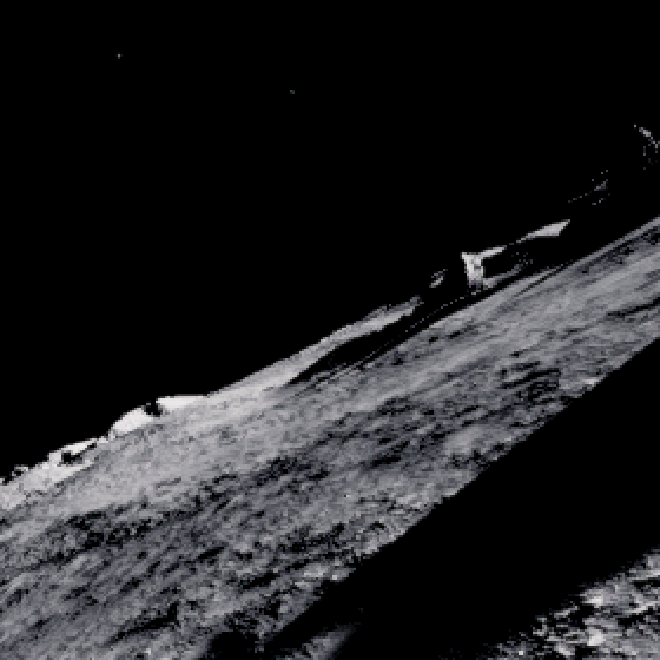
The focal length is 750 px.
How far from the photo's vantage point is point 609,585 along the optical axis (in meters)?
2.88

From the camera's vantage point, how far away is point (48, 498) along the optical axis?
122 ft

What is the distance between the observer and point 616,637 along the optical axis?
2.49 meters

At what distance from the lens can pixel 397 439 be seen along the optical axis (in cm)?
980

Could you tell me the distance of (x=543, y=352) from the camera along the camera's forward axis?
10.1 metres

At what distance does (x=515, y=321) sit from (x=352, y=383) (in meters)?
11.4

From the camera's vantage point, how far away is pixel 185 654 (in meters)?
5.38

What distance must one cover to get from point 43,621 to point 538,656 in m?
10.8

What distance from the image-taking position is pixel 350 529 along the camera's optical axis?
6.36 metres

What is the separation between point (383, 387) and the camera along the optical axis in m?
22.6

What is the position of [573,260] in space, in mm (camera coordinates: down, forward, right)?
(-3238, 36230, 11812)

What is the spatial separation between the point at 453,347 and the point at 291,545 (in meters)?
17.0

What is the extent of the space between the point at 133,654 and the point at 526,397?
14.6 ft

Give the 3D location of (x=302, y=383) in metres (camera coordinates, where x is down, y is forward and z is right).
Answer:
(3.20, 43.13, -1.32)

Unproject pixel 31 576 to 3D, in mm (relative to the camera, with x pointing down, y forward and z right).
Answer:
(6118, 18993, -7162)

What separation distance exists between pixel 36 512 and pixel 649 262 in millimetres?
28257

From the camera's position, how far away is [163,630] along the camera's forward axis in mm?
6473
